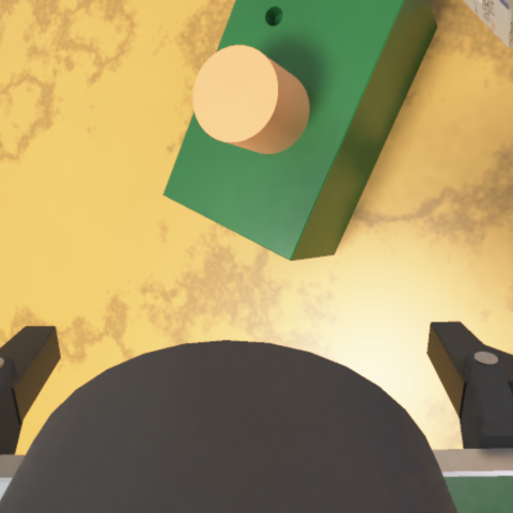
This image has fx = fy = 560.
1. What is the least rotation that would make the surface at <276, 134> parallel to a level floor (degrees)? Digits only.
90
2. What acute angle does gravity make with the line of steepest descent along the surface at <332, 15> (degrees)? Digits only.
90
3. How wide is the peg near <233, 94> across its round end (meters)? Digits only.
0.03
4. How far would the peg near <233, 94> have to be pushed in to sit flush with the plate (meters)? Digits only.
0.03
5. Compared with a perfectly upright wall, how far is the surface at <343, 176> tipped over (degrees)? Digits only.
0
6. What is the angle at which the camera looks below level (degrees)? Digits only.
65
